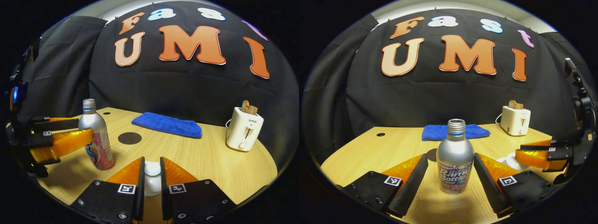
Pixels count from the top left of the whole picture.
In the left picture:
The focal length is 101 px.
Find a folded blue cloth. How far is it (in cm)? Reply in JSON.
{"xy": [167, 124], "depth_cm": 47.1}
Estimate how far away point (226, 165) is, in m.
0.204
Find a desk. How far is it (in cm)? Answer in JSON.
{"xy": [207, 159], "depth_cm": 25.0}
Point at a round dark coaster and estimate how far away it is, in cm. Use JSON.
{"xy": [129, 138], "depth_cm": 37.1}
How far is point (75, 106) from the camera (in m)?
0.684
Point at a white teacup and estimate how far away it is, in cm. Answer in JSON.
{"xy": [152, 186], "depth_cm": 8.7}
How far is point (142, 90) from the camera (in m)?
0.608
